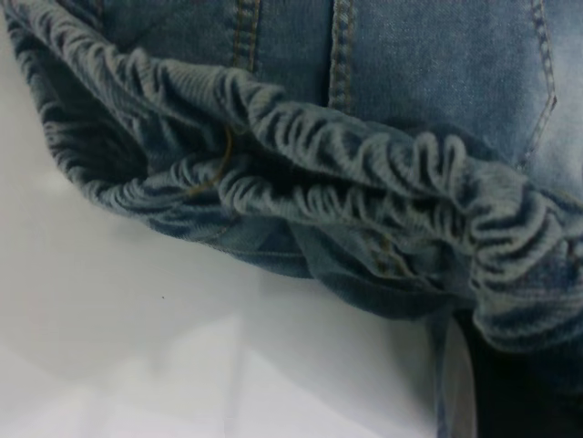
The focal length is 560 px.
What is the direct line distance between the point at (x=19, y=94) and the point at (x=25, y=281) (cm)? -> 5cm
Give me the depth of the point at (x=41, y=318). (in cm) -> 17cm
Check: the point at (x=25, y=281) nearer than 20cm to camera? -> Yep
